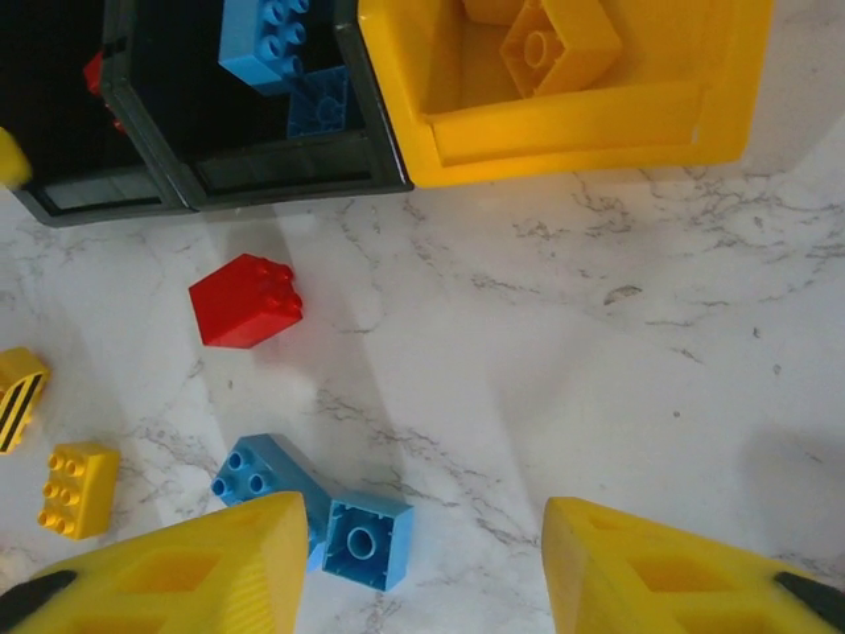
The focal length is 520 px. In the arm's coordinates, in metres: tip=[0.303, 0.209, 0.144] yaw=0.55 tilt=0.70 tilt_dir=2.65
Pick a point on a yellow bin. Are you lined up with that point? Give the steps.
Yellow bin: at (555, 126)
Going straight down, the gripper lands at: (552, 455)
Error right in the picture ≈ 0.013 m
Error up in the picture ≈ 0.119 m
Picture right, in the arm's axes = (cos(yaw), sin(yaw)) = (cos(0.55), sin(0.55)) = (0.853, 0.523)
Picture up, in the arm's axes = (-sin(yaw), cos(yaw)) = (-0.523, 0.853)
Move = error right * picture right + error up * picture up = 0.013 * (0.853, 0.523) + 0.119 * (-0.523, 0.853) = (-0.051, 0.108) m
Goal = tip + move = (0.303, 0.209) + (-0.051, 0.108) = (0.252, 0.317) m
Distance to move = sqrt((-0.051)^2 + 0.108^2) = 0.119 m
Lined up (within 0.02 m)? 0.119 >= 0.02, so no
